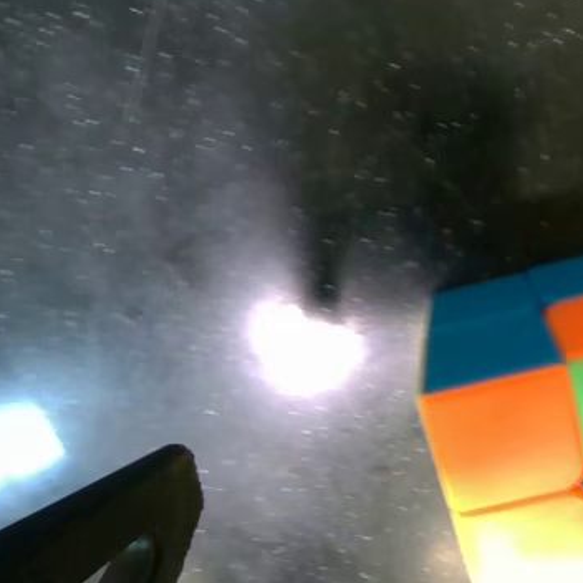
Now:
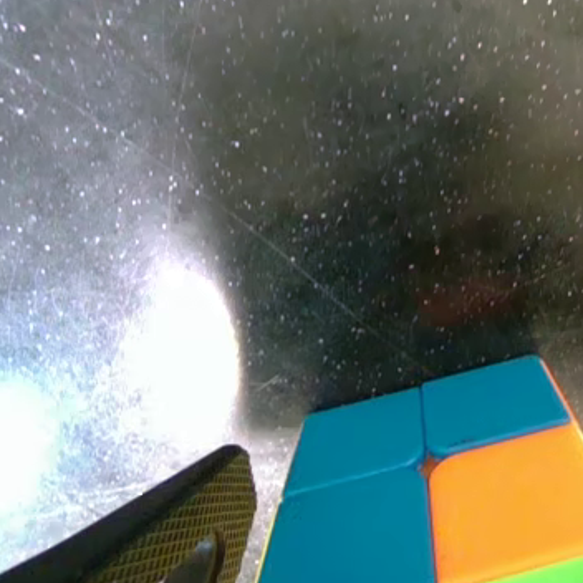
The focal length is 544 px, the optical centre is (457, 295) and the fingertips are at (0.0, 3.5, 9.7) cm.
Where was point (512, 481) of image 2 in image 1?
out of view
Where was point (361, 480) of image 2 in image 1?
[490, 319]
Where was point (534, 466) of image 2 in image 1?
out of view
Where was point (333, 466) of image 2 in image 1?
[464, 315]
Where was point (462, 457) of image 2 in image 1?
[569, 303]
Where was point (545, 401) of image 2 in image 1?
out of view
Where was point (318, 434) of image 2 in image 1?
[447, 302]
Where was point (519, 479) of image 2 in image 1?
out of view
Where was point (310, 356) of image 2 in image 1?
[437, 244]
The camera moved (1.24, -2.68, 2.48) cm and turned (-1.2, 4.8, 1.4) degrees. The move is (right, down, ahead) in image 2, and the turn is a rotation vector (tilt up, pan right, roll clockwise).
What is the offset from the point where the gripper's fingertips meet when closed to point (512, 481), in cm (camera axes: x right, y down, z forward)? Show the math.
In image 1: out of view, so can't triangulate
Depth by eye ≈ 7.8 cm
Right of the camera = (x - centre x) * depth / focal length = (512 - 457) * 7.8 / 544 = 0.8 cm
Down from the camera = (y - centre y) * depth / focal length = (481 - 295) * 7.8 / 544 = 2.7 cm
From the fingertips = (right, down, depth) - fingertips = (0.8, 2.7, 7.8) - (0.0, 3.5, 9.7) = (0.8, -0.8, -1.9) cm
If I closed now, would that point be between the fingertips? maybe
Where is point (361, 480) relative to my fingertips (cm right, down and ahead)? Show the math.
In image 1: (490, 319)
Lens distortion: small
With the camera's turn undone = (490, 319) rotated by (1.2, -4.8, -1.4) degrees = (445, 307)
Disparity in y = 307 - 480 = -173 px
Pixels from centre = 307 - 295 = 12 px
Depth = (focal length * move down - pixels from centre * move ahead) / disparity = (544 * (-2.68) - 12 * 2.48) / (-173) = (-1457.92 - 29.76) / (-173) = -1487.68 / (-173) = 8.6 cm
Right of the camera = (x - centre x) * depth / focal length = (361 - 457) * 8.6 / 544 = -1.5 cm
Down from the camera = (y - centre y) * depth / focal length = (480 - 295) * 8.6 / 544 = 2.9 cm
From the fingertips = (right, down, depth) - fingertips = (-1.5, 2.9, 8.6) - (0.0, 3.5, 9.7) = (-1.5, -0.6, -1.1) cm
If I closed now, would that point be between the fingertips? yes
